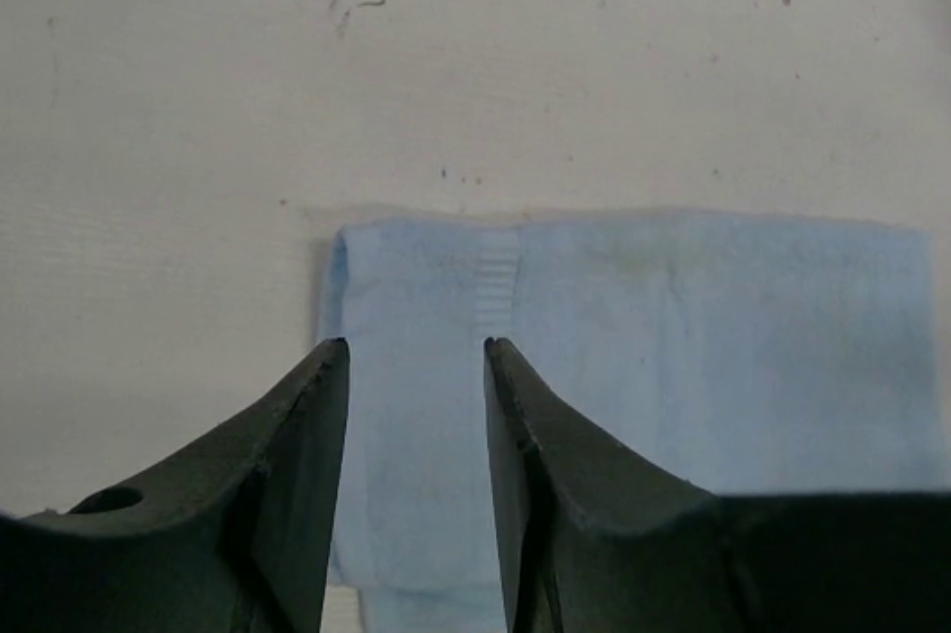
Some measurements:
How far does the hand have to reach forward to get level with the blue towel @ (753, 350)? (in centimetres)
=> 12.5 centimetres
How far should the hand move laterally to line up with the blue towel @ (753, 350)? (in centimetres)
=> right 17.1 centimetres
